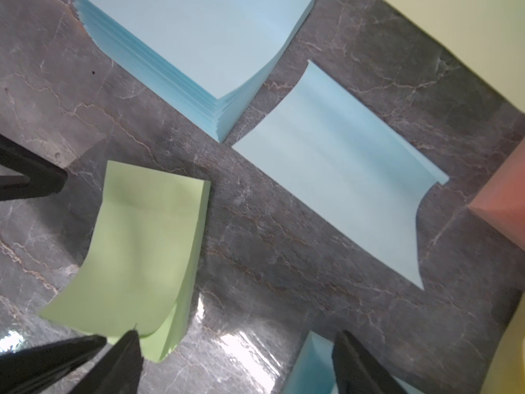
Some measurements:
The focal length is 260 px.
In the wrist-mounted camera's picture, how far above or below the tool's aim does the blue page near (323,146) appear? Round it. Use a full sentence.

The gripper's vertical error to the blue page near (323,146), expressed in its own frame, is 5 cm up.

How far off is the green page near (502,17) from the hand's fingertips? Round it. Reply in plain English.

Distance from the fingertips to the green page near (502,17): 18 cm.

Is the blue page near (323,146) still farther away than 5 cm along the line the tool tip is pointing? Answer yes or no.

yes

In which direction and by how much should the end effector translate sideways to align with the blue page near (323,146)? Round it. Use a full sentence.

The side offset from the fingertips to the blue page near (323,146) works out to 4 cm right.

